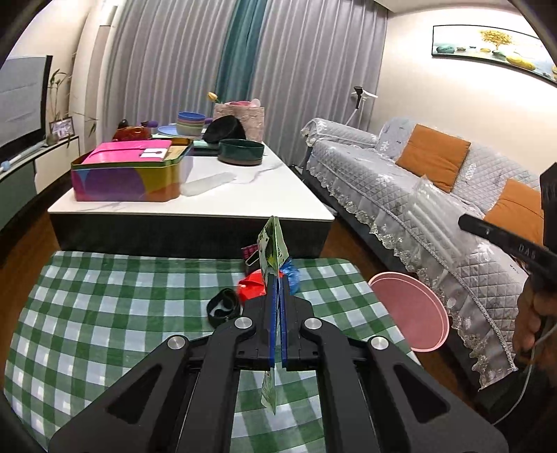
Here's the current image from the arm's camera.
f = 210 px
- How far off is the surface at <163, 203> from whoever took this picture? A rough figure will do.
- Seen from the camera, the surface at <163, 203> lies at a depth of 13 inches.
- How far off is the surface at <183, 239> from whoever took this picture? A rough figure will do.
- Seen from the camera, the surface at <183, 239> lies at a depth of 14 inches.
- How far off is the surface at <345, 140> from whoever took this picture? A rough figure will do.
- Seen from the camera, the surface at <345, 140> lies at a depth of 67 inches.
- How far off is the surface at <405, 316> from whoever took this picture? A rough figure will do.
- Seen from the camera, the surface at <405, 316> lies at a depth of 20 inches.
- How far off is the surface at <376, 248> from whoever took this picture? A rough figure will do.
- Seen from the camera, the surface at <376, 248> lies at a depth of 38 inches.
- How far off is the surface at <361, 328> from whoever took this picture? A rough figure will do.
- Seen from the camera, the surface at <361, 328> lies at a depth of 12 inches.
